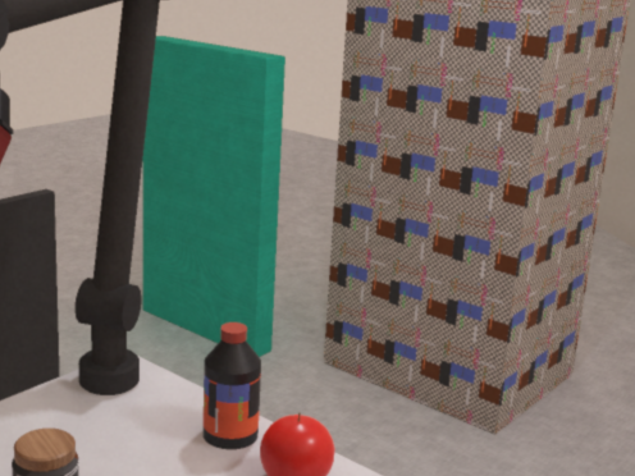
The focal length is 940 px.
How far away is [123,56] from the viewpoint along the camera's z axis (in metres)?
1.16

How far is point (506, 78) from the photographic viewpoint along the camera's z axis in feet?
8.15

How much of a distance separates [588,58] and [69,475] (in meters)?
2.10

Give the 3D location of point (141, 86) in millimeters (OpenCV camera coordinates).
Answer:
(-222, -191, 1170)

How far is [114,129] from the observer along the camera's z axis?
1.17m

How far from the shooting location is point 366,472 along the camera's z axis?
1087mm

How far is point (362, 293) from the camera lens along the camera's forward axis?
2.95 m

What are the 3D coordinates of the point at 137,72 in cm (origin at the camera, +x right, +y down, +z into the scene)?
(-22.6, -20.8, 116.5)

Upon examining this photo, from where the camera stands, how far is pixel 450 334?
278.2cm

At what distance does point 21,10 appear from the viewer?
0.99 metres

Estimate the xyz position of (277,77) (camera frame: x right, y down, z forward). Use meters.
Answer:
(-0.123, -0.488, 2.842)

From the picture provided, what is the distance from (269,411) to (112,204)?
172.6 cm

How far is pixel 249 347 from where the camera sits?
110.2 cm

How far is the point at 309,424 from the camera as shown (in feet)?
3.39
